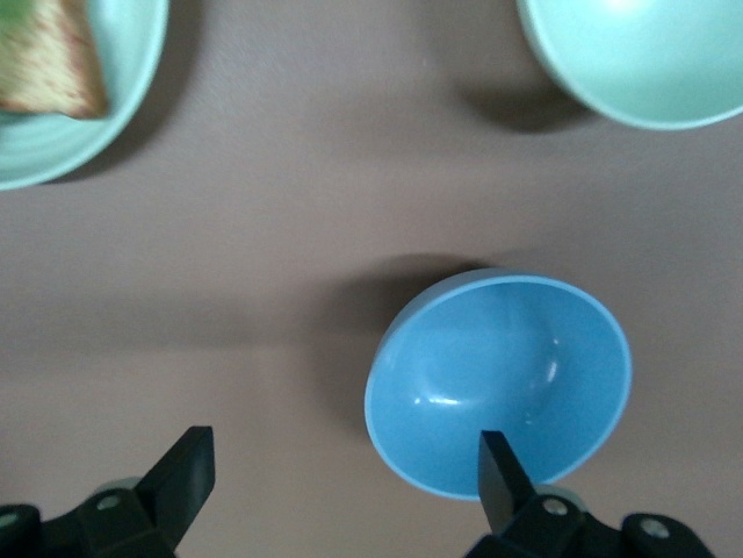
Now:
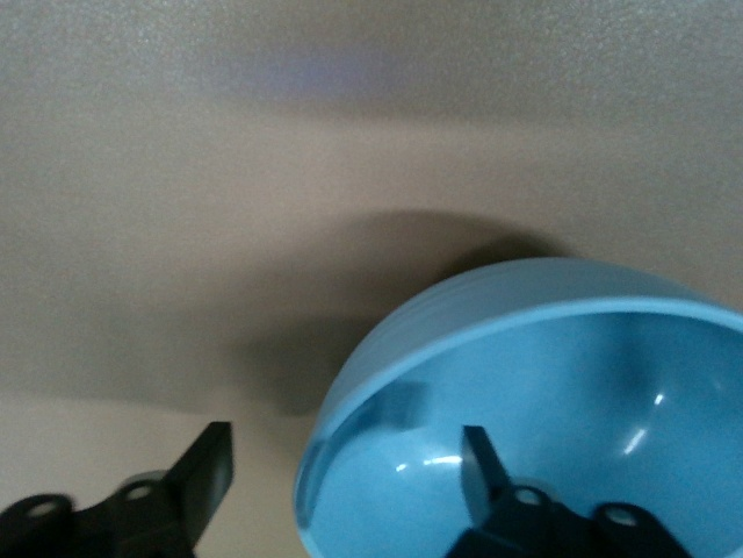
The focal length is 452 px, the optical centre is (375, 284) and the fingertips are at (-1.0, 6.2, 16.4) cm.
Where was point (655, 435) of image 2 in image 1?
[563, 363]
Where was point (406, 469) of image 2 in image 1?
[420, 402]
